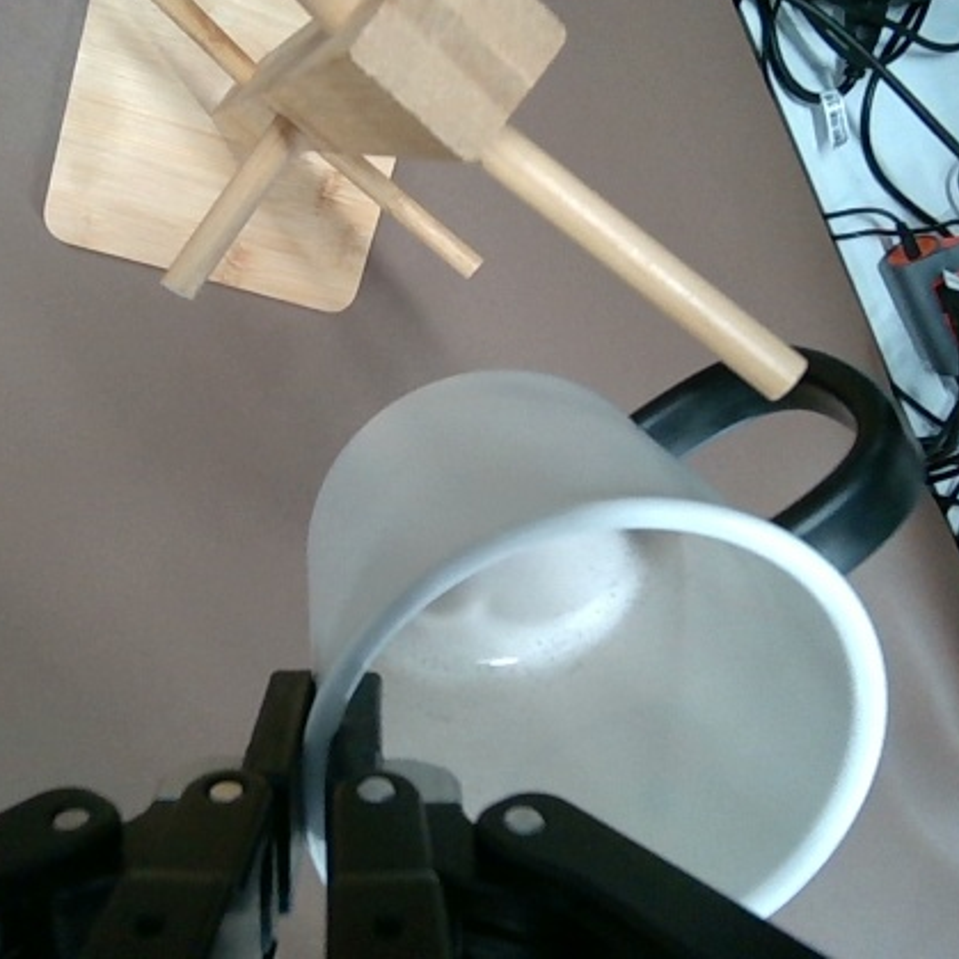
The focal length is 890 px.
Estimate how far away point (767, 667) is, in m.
0.167
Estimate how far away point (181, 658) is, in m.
0.522
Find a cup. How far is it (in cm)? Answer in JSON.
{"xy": [587, 632], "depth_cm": 21.2}
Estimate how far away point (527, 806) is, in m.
0.111
